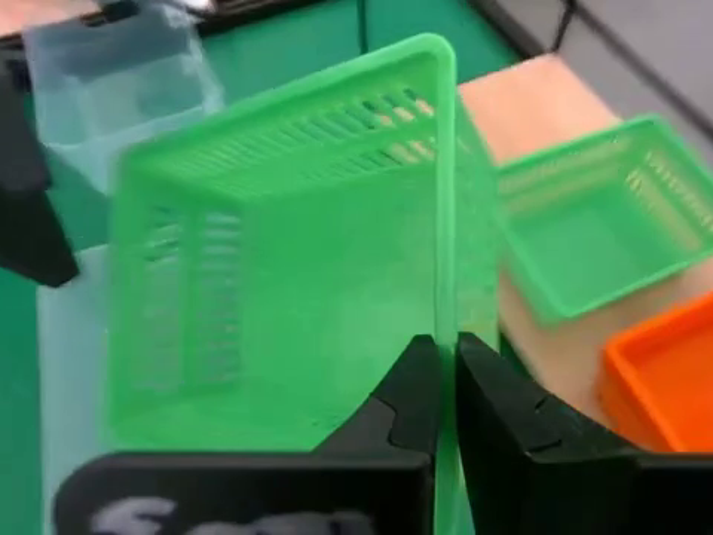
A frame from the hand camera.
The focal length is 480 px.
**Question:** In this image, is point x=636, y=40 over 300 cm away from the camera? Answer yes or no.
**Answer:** no

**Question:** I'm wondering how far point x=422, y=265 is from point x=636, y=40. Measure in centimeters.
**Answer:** 211.5 cm

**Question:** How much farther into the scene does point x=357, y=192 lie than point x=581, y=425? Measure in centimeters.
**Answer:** 14.4 cm

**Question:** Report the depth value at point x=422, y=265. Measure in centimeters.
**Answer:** 18.6 cm

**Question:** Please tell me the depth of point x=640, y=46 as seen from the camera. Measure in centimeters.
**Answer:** 177.8 cm

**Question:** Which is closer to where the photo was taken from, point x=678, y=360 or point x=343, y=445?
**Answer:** point x=343, y=445

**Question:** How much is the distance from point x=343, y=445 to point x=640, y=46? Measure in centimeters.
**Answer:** 222.5 cm

